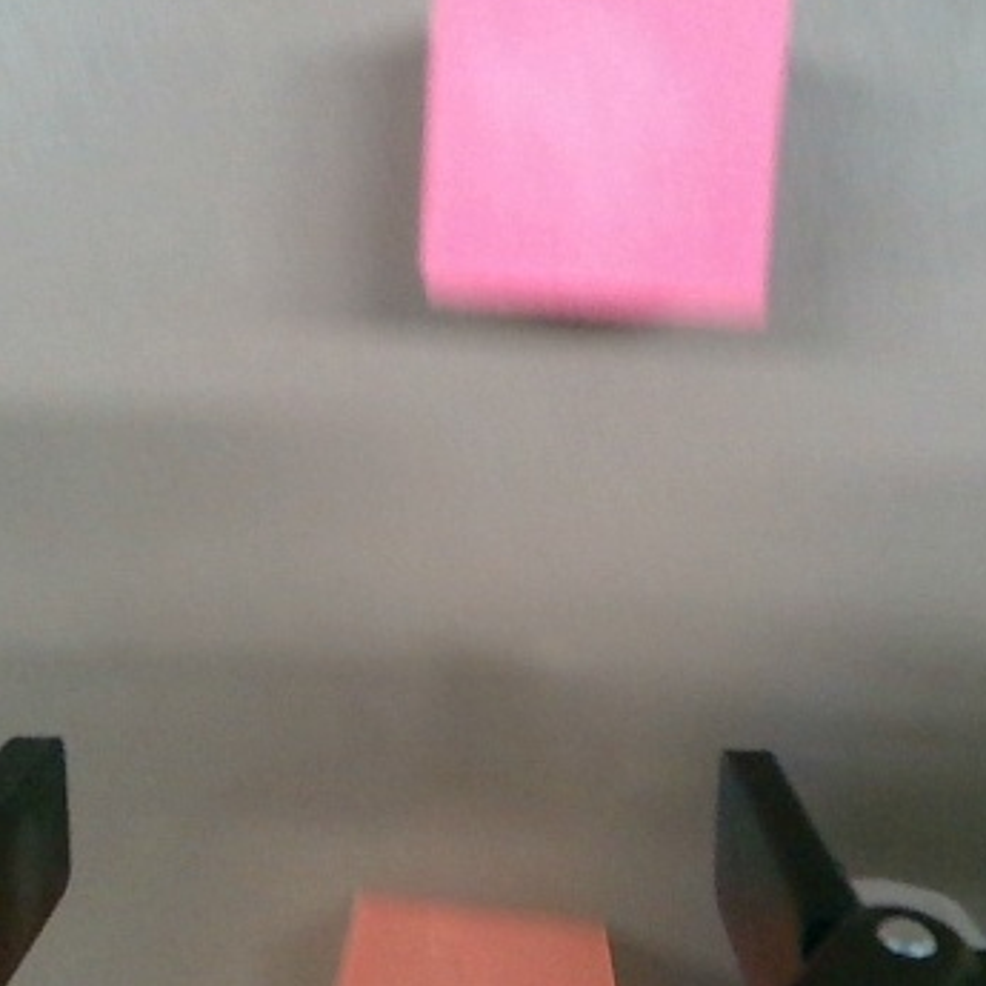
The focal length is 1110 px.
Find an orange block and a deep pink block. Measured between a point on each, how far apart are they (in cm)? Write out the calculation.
Orange block: at (444, 981), depth: about 23.8 cm
Deep pink block: at (604, 124), depth: about 18.4 cm
Offset in the image plane: about 17.5 cm
Depth offset = 23.8 - 18.4 = 5.4 cm
Total distance = sqrt(offset in the image plane^2 + depth offset^2) = sqrt(17.5^2 + 5.4^2) = 18.3 cm
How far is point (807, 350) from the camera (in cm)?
24.7
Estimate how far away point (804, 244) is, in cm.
24.5
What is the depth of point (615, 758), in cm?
26.2
